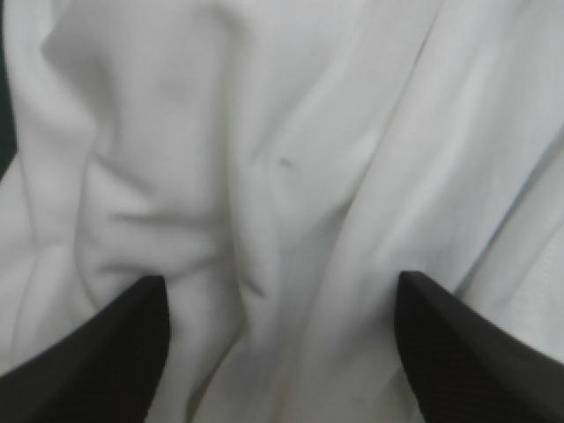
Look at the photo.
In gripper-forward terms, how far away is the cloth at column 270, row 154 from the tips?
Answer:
It's 9 mm.
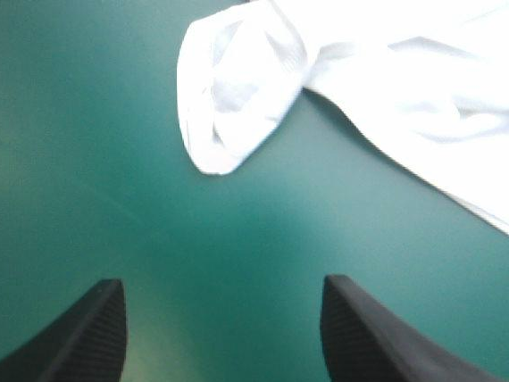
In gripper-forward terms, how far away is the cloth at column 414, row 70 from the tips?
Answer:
It's 152 mm.
